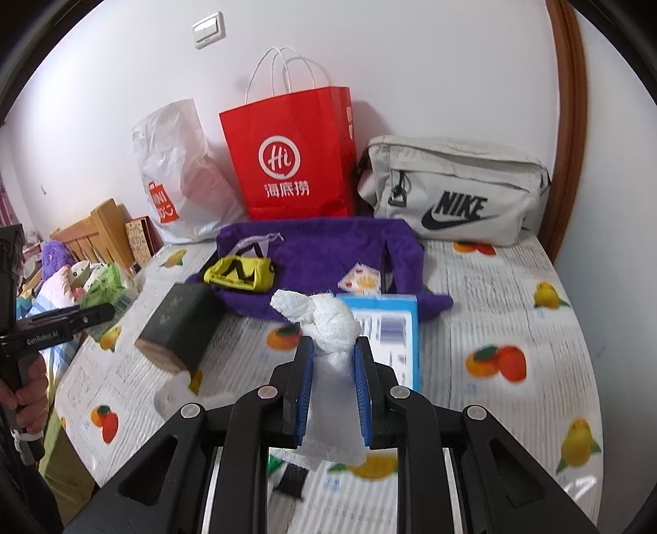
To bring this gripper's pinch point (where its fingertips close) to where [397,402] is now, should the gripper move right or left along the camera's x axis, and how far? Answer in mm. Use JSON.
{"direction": "right", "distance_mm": 18}

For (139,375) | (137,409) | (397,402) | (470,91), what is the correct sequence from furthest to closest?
(470,91)
(139,375)
(137,409)
(397,402)

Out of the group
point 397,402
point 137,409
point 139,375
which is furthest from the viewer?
point 139,375

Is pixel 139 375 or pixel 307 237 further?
pixel 307 237

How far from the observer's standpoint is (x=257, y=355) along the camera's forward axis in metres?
0.298

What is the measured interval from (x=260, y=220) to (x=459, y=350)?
459 mm

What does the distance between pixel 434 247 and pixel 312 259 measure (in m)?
0.215

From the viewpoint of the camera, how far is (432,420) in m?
0.061

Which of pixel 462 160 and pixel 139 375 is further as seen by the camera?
pixel 462 160

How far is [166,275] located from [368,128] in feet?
1.736

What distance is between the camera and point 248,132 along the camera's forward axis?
394mm

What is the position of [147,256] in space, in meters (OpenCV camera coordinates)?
(-0.735, -0.090, 0.795)

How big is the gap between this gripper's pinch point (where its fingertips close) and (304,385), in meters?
0.049

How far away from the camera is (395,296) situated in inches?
10.43

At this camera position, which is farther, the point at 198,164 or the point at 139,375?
the point at 198,164

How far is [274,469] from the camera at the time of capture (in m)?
0.189

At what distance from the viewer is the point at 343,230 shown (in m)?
0.452

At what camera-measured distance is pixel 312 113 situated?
0.353 m

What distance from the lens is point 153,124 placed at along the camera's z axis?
326mm

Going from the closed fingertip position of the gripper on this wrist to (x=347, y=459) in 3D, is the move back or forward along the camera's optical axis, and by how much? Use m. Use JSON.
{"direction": "back", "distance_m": 0.031}

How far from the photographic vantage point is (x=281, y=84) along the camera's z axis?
0.417m

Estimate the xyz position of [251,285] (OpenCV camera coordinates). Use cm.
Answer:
(-12.2, 0.9, 36.0)

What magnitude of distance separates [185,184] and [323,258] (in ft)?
1.041

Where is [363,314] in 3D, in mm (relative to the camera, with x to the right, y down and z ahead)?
(29, 35, 252)

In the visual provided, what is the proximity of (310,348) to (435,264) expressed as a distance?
33.4cm

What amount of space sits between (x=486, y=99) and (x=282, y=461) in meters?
0.671

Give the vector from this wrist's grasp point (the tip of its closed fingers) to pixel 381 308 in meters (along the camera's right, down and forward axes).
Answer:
(0.047, -0.007, 0.125)
